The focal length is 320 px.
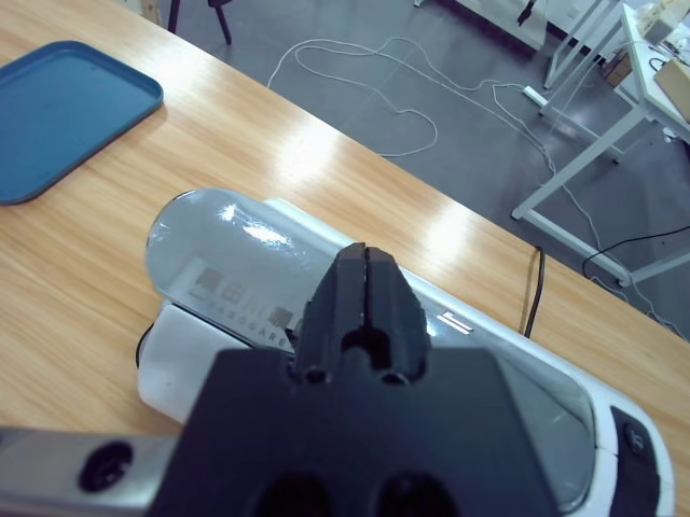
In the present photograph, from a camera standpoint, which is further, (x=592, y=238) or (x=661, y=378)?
(x=592, y=238)

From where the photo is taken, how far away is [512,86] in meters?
2.39

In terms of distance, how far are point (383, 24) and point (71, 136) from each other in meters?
2.55

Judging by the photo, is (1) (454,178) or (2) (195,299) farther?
(1) (454,178)

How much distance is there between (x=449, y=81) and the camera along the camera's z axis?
7.013ft

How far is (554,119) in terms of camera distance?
2.35 m

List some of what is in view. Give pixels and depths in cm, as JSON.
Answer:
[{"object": "floor", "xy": [410, 101], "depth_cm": 188.3}]

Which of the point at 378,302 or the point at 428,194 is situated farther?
the point at 428,194

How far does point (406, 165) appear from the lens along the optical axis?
1610mm

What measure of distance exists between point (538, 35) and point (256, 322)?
3.86 meters

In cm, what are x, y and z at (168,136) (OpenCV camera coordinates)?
(-22.5, -16.7, 38.7)

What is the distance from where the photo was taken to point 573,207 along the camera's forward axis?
74.52 inches

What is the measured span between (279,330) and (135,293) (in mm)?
268

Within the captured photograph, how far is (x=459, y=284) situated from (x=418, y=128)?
5.294ft

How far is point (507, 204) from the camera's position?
1.70m

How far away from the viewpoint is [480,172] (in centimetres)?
175.9

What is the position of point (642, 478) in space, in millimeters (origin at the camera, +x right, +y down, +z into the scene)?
(102, 73, 109)

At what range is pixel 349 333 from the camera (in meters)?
0.07
